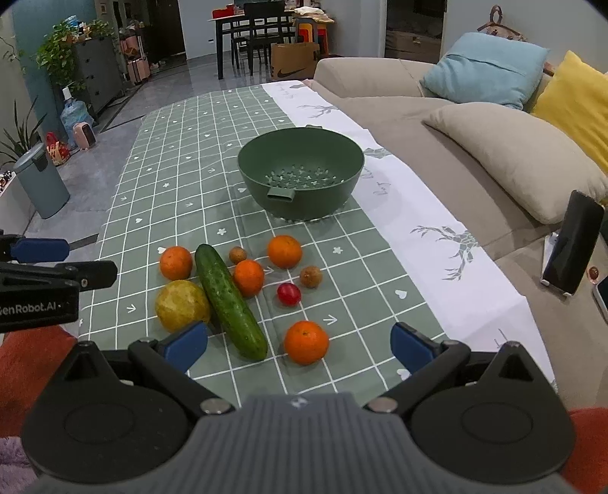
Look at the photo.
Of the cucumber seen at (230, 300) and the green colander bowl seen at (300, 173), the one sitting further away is the green colander bowl.
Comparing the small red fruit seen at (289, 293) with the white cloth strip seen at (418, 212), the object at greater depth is the white cloth strip.
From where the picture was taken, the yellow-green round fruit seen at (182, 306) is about 27 centimeters away.
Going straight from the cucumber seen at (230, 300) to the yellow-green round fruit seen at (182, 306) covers 5 centimeters.
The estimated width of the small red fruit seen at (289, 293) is 3 centimeters.
